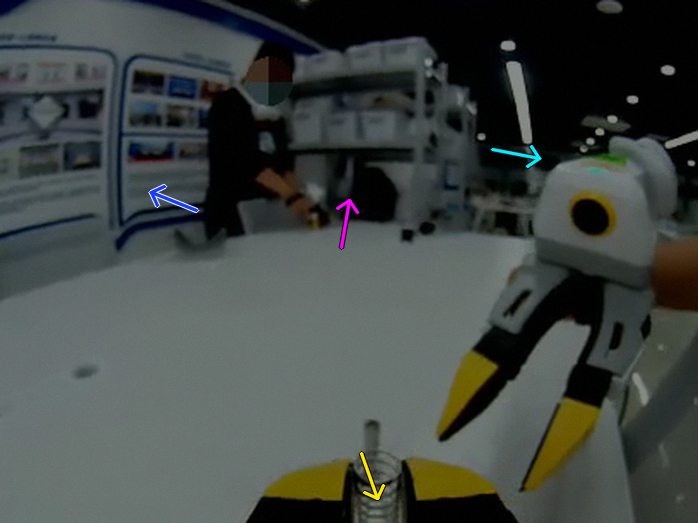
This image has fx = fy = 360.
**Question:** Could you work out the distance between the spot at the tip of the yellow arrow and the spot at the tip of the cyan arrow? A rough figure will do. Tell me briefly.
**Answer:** Around 6.3 m, point to point.

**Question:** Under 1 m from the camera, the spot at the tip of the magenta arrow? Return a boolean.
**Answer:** False

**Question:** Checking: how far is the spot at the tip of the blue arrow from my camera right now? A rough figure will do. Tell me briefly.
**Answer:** Depth: 2.1 m.

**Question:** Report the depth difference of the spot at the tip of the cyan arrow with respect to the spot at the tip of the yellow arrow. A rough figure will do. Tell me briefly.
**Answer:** Something like 5.1 m.

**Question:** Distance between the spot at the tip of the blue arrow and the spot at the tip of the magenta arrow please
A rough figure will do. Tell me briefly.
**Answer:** ~1.4 m

